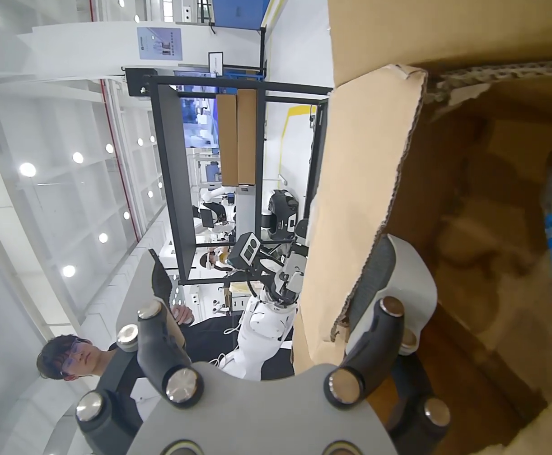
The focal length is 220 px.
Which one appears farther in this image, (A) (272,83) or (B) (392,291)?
(A) (272,83)

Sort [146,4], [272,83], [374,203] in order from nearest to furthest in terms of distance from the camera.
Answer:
[374,203]
[272,83]
[146,4]

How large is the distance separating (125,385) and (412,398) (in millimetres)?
90

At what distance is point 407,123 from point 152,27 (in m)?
3.938

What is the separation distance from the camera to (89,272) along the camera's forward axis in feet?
11.933

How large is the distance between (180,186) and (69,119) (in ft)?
13.721

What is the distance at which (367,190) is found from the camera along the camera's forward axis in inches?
4.23

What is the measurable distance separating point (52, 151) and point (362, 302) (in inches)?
181.40

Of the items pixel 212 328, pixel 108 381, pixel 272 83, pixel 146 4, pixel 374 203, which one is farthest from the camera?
pixel 146 4

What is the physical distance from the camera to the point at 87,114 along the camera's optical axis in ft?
12.006

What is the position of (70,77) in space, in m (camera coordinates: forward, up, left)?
(2.669, 2.026, 2.775)

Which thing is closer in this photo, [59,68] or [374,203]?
[374,203]

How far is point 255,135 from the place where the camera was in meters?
0.726

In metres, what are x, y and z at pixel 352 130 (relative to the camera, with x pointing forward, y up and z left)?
(0.126, 0.056, -0.044)

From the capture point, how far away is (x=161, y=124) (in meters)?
0.662

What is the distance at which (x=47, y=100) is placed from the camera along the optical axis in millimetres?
2876

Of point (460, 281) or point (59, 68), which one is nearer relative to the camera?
point (460, 281)

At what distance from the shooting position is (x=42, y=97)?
9.171 ft

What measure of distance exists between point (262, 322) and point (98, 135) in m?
5.183

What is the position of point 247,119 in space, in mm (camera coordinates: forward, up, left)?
(708, 348, 95)

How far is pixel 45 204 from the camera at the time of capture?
290.0cm

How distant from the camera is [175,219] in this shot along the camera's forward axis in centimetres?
78.0

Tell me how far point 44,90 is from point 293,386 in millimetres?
4800
